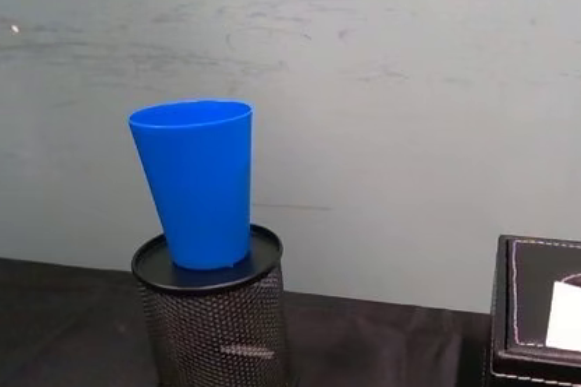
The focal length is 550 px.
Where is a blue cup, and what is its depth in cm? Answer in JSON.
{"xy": [193, 143], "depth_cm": 26.1}
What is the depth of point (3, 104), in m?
0.791
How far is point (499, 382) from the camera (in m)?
0.237
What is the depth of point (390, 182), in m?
0.723
